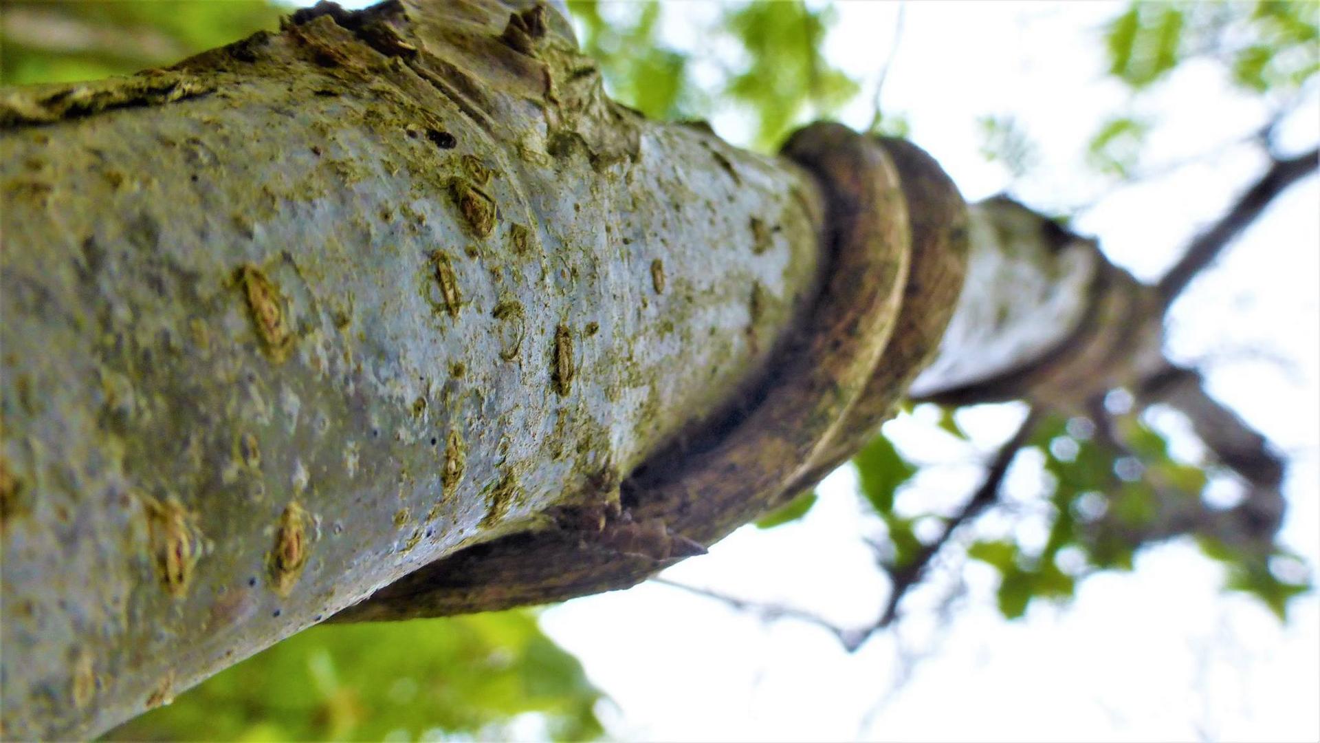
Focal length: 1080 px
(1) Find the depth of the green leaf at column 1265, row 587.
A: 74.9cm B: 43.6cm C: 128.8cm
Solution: A
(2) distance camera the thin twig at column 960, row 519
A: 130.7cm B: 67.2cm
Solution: B
